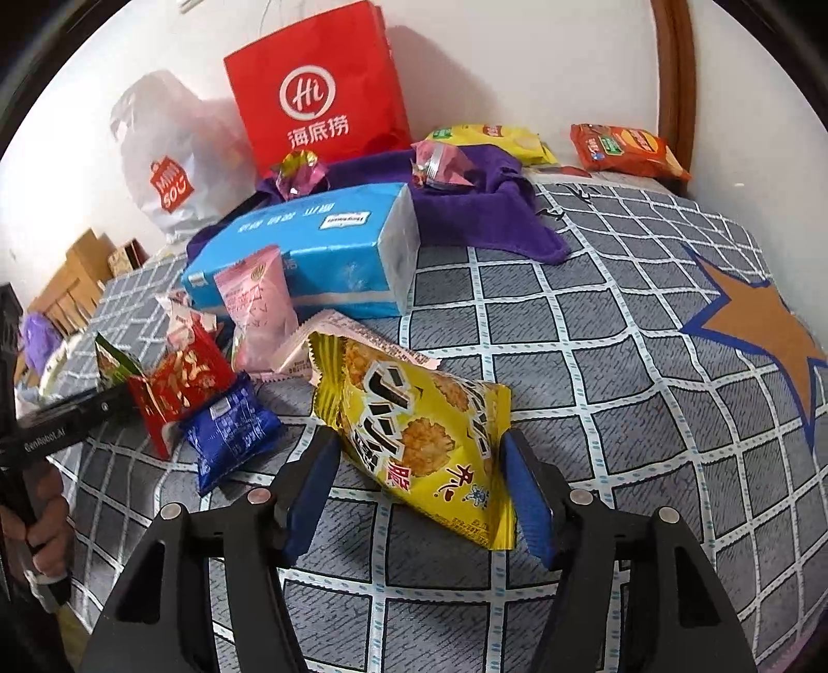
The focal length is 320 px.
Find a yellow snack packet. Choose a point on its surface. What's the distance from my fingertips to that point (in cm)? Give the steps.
Where the fingertips would meet: at (423, 440), depth ≈ 12.9 cm
Yellow snack packet: at (419, 434), depth ≈ 9.7 cm
Forward = object depth − fingertip depth = 9.7 − 12.9 = -3.2 cm
Right of the fingertips ≈ -0.1 cm
Down from the fingertips ≈ -1.1 cm
Total distance = √(forward² + right² + down²) = √((-3.2)² + (-0.1)² + (-1.1)²) = 3.4 cm
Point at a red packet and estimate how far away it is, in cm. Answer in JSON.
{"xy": [178, 383], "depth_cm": 13.8}
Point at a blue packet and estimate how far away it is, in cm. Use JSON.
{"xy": [230, 430], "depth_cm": 12.3}
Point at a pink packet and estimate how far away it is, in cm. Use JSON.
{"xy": [256, 301], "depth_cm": 14.8}
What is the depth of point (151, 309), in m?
0.265
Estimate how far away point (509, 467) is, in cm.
9.9
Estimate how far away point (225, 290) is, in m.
0.156
